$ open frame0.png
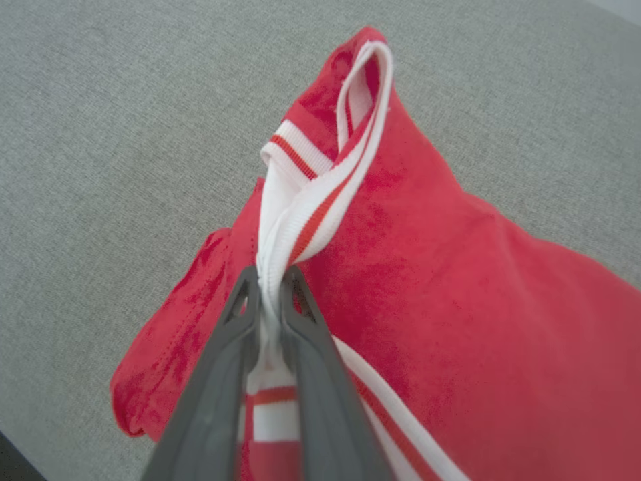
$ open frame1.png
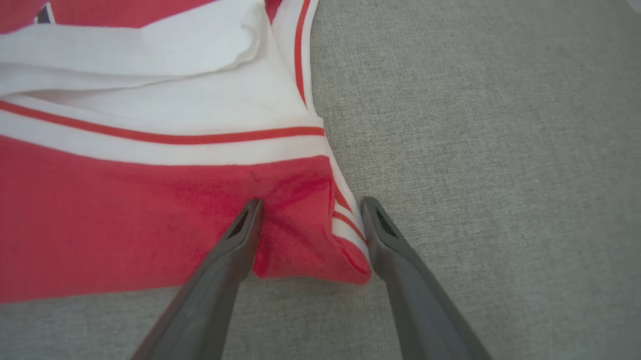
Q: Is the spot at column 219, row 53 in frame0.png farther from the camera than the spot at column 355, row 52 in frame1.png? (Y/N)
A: Y
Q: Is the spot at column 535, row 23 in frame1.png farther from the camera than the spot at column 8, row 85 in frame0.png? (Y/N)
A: N
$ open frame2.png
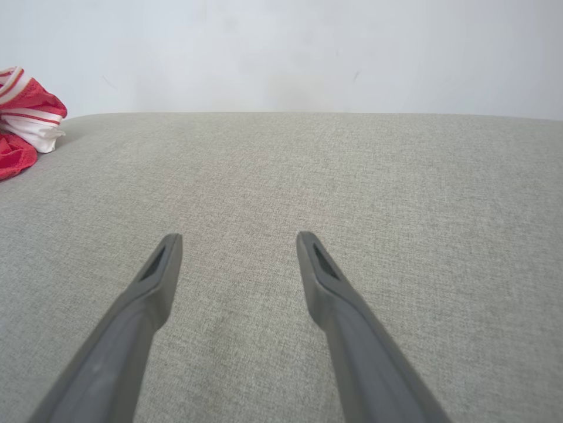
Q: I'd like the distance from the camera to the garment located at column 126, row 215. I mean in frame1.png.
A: 10 centimetres
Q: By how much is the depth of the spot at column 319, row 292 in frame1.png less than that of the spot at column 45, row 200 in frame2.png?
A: 15 centimetres
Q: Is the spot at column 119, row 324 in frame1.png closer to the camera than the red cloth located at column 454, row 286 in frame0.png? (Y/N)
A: Y
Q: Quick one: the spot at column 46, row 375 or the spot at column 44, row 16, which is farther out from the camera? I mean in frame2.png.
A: the spot at column 44, row 16
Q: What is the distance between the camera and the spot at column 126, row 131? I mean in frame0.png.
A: 18 centimetres
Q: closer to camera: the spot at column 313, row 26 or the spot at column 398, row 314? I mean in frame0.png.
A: the spot at column 398, row 314
